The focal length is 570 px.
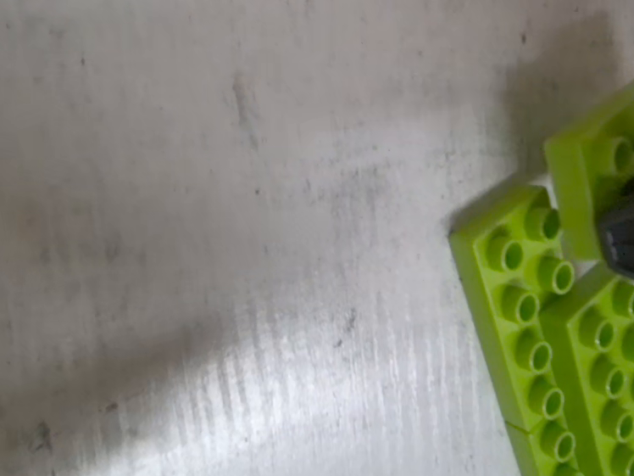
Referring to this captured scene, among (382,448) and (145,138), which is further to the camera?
(382,448)

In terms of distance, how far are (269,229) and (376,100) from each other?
0.041 m

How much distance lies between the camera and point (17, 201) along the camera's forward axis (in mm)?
104

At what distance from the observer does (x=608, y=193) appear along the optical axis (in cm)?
14.8

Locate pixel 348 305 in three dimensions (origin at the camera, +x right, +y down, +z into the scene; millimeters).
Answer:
(8, 16, 146)

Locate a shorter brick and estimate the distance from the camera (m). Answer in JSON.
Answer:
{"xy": [611, 393], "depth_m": 0.175}

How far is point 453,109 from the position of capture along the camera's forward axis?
0.511ft

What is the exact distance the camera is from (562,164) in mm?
149

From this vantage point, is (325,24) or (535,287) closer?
(325,24)

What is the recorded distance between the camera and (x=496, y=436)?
18.2 cm

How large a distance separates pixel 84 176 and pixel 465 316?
0.112 meters

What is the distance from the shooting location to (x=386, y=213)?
149 millimetres

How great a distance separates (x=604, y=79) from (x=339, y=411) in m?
0.130

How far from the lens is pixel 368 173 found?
144mm

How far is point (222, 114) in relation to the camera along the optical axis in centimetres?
12.2

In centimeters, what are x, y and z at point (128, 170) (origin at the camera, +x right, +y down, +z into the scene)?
(-3.9, -1.3, 11.4)

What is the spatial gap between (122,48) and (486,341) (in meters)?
0.124

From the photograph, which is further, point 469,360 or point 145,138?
point 469,360

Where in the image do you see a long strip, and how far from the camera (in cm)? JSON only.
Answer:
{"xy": [521, 376], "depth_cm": 17.0}
